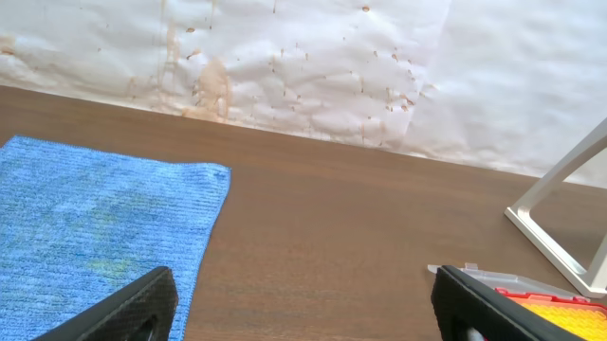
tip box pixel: (549,308)
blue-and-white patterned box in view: no
